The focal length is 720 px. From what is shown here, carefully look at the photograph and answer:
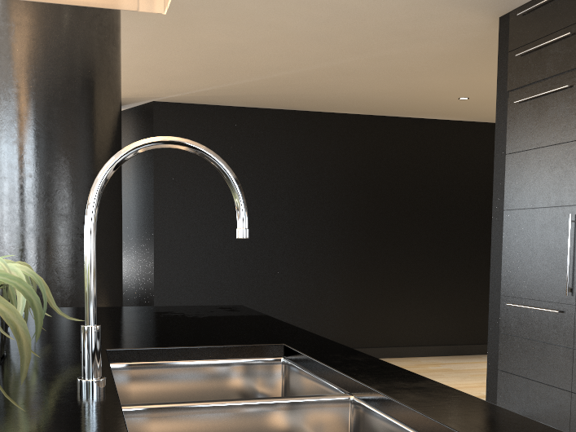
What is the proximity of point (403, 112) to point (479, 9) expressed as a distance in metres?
3.51

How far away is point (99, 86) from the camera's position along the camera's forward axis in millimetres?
3793

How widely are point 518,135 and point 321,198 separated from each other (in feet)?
12.3

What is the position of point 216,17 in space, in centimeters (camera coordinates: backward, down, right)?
(-476, -125, -46)

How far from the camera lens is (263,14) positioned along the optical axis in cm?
469

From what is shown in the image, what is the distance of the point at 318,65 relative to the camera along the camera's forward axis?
236 inches

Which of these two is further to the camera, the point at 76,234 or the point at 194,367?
the point at 76,234

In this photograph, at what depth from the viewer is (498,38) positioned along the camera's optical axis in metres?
5.18

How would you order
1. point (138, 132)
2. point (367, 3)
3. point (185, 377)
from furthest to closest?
point (138, 132)
point (367, 3)
point (185, 377)

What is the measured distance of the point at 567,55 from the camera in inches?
158

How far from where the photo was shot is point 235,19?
4.79 meters

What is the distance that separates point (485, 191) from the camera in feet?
28.1

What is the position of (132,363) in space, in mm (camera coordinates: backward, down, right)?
(-1620, 336, -357)

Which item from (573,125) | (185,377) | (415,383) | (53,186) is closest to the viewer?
(415,383)

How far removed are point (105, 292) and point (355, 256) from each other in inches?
182

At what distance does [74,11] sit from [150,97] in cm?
370

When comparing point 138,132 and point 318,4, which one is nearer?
point 318,4

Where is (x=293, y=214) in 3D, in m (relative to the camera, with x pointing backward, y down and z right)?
(-7.89, -0.01, 0.06)

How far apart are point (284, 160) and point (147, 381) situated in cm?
633

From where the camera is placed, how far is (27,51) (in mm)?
3498

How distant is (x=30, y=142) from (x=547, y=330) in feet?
9.57

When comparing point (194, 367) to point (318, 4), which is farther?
point (318, 4)

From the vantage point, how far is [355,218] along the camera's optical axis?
26.5ft
